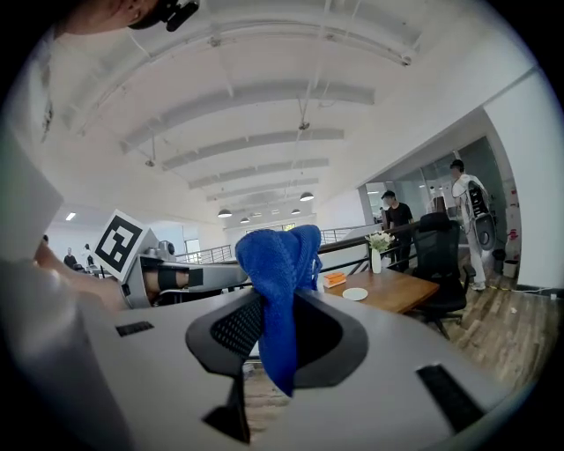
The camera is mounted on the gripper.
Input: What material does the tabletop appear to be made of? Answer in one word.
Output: Wood
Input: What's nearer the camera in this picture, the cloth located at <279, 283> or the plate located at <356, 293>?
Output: When the cloth located at <279, 283> and the plate located at <356, 293> are compared by distance to the camera, the closer is the cloth.
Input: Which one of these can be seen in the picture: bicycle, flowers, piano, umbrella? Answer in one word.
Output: Flowers
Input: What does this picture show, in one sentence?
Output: A gripper holds up a blue cloth in a bright, white-ceilinged indoor space with a wooden table, an office chair and several people in the background.
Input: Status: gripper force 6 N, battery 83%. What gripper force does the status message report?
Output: The reported gripper force is 6 N.
